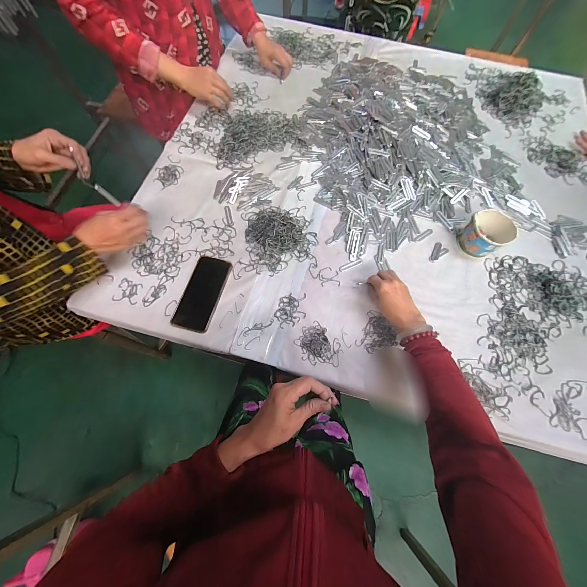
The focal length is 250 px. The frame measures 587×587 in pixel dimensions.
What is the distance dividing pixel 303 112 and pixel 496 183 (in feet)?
1.941

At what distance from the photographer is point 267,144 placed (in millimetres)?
707

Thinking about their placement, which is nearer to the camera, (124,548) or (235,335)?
(124,548)

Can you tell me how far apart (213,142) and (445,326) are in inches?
30.41

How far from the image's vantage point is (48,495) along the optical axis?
1.064 metres

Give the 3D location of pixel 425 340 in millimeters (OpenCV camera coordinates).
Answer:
(217, 77, 407)

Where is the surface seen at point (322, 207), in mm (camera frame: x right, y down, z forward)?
(74, -221, 639)

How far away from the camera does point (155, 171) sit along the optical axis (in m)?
0.662

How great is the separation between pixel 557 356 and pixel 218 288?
0.733m

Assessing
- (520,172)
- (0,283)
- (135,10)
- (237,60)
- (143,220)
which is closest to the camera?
(0,283)

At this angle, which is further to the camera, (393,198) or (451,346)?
(393,198)

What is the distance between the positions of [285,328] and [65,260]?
16.36 inches

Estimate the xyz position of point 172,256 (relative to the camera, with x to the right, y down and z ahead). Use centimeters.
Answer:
(-28.0, -8.6, 57.4)

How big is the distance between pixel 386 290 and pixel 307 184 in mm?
379

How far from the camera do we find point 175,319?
516 mm

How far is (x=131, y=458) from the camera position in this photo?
3.699ft

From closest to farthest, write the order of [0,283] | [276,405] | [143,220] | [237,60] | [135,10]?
[276,405], [0,283], [143,220], [135,10], [237,60]

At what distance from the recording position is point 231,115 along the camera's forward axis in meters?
0.750

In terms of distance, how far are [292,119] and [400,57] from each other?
20.25 inches

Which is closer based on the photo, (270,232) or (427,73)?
(270,232)

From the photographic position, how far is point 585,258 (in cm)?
61.2

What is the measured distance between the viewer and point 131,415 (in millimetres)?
1172

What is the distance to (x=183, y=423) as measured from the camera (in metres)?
1.182
